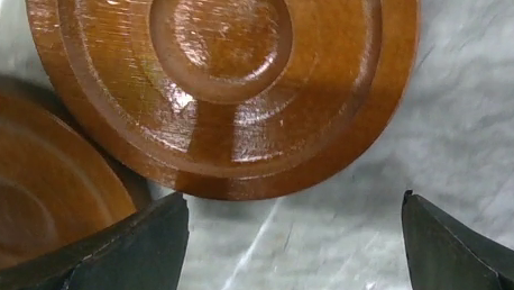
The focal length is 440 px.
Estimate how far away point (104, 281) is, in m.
0.091
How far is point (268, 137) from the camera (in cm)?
14.0
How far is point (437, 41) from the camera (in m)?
0.131
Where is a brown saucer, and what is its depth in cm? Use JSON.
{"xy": [226, 26], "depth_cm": 12.8}
